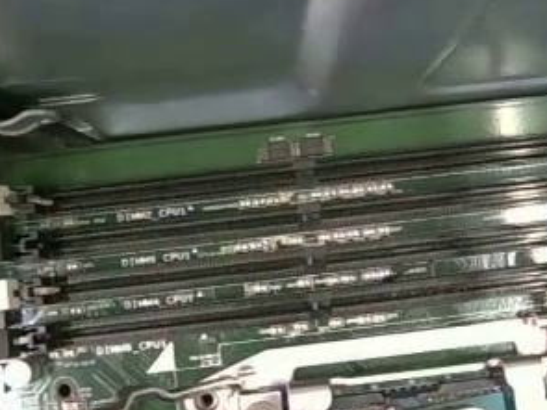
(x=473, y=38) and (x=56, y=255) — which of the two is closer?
(x=473, y=38)

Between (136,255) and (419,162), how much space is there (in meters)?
0.070

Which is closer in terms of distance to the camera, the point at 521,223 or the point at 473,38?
the point at 473,38

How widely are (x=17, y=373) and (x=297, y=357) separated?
6.2cm

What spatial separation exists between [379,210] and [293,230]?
2.1 cm

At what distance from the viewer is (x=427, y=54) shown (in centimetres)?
14.4

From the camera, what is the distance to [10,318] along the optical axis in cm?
16.3

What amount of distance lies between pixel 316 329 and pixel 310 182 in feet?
0.112

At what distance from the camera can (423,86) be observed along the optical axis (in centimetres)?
16.7

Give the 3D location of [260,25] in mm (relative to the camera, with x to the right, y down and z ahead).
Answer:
(-2, -30, 120)

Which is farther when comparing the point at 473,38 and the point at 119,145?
the point at 119,145

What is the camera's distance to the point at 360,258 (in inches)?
6.82

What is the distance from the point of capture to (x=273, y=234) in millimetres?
173

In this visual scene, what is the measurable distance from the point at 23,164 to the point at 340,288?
0.263 feet

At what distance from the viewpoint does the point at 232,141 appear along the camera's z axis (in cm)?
17.6

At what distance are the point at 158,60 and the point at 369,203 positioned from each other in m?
0.065

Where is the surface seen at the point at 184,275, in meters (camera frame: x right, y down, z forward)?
(-0.021, 0.016, 0.171)

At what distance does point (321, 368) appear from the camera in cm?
17.1

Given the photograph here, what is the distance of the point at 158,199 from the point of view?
17.2 centimetres

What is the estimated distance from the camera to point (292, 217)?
173 millimetres

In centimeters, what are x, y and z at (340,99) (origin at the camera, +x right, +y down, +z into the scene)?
(1.6, -2.5, 17.3)
